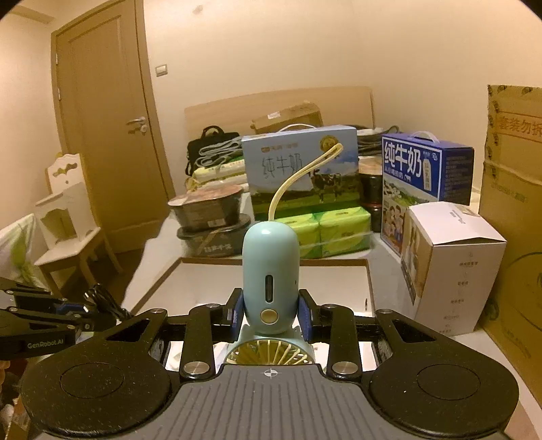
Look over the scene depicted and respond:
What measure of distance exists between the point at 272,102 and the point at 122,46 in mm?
1250

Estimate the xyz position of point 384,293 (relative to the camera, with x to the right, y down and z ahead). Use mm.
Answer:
(228, 119, 460)

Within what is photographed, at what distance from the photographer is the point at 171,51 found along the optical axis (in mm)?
1330

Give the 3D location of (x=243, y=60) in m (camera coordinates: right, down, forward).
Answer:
(-0.189, -1.179, 1.421)

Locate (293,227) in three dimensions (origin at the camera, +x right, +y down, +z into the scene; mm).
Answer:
(52, -16, 576)

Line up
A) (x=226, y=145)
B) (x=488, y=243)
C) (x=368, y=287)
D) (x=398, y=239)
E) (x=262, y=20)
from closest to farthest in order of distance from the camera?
(x=488, y=243) → (x=368, y=287) → (x=398, y=239) → (x=226, y=145) → (x=262, y=20)

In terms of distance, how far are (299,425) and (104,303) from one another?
0.763ft

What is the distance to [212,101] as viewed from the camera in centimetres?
149.6

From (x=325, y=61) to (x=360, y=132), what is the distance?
2.127 feet

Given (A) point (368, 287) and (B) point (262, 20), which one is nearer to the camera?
(A) point (368, 287)

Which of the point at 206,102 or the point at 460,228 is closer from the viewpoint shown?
the point at 460,228

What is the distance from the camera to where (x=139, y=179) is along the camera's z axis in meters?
1.698

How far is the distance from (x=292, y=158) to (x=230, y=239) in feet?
0.857

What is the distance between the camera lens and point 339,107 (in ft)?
5.223

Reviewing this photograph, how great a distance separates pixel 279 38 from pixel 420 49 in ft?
3.135

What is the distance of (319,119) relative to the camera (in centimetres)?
142.9

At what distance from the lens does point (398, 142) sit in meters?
0.469

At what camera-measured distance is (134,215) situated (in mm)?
1810

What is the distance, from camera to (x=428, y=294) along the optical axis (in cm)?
29.9

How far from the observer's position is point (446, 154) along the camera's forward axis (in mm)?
336

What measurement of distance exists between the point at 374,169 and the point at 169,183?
60.47 inches

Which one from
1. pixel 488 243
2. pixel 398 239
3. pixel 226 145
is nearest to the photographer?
pixel 488 243

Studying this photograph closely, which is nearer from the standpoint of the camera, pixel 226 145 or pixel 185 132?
pixel 226 145
